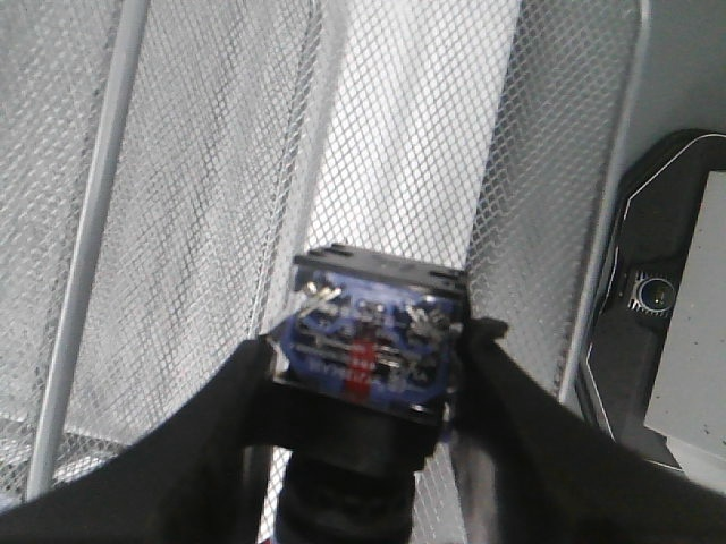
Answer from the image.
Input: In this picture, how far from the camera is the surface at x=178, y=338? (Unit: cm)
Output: About 31.8 centimeters
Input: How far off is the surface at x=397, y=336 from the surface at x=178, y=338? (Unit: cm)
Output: About 24.4 centimeters
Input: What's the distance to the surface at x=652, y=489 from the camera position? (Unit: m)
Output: About 0.067 meters
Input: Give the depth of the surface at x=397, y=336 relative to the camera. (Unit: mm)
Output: About 105 millimeters
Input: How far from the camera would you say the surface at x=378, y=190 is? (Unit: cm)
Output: About 30.5 centimeters
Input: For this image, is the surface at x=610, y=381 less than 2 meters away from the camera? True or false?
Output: True
